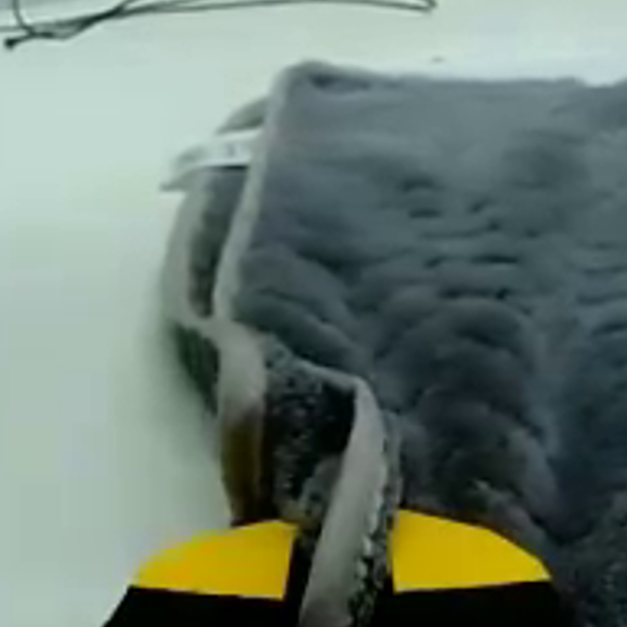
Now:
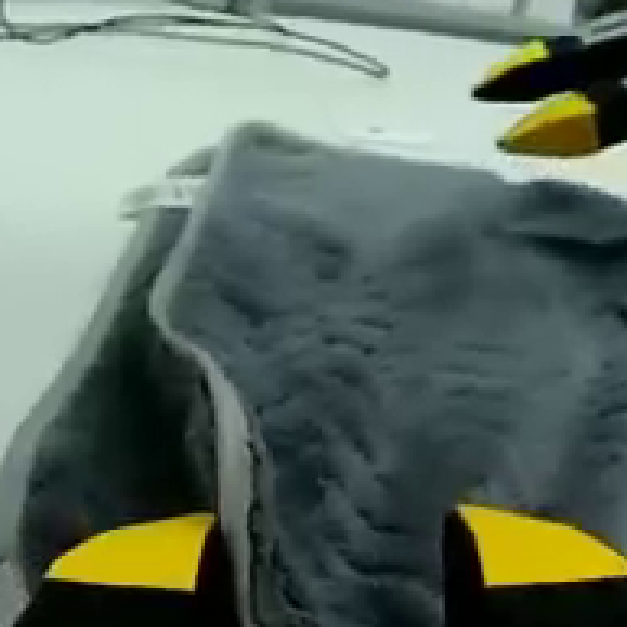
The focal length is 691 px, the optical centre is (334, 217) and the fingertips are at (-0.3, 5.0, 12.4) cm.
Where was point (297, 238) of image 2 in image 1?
[378, 178]
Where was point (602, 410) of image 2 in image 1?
out of view
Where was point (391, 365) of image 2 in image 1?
[530, 306]
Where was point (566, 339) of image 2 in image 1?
out of view
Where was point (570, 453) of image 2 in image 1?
out of view
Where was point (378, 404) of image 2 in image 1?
[527, 357]
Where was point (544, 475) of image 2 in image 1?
out of view
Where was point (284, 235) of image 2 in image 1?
[362, 176]
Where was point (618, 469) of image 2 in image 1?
out of view
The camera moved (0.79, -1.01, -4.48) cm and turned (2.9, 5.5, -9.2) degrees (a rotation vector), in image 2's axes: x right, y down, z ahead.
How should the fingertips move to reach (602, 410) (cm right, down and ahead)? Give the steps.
In image 1: out of view, so can't triangulate
Depth ≈ 20.7 cm
Right of the camera ≈ 8.8 cm
Down from the camera ≈ 6.3 cm
Offset = (right, down, depth) − fingertips = (8.8, 6.3, 20.7) − (-0.3, 5.0, 12.4) = (9.1, 1.3, 8.3) cm
Between the fingers? no
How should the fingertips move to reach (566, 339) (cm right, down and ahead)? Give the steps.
In image 1: out of view, so can't triangulate
Depth ≈ 24.9 cm
Right of the camera ≈ 8.8 cm
Down from the camera ≈ 4.6 cm
Offset = (right, down, depth) − fingertips = (8.8, 4.6, 24.9) − (-0.3, 5.0, 12.4) = (9.1, -0.4, 12.5) cm
Between the fingers? no
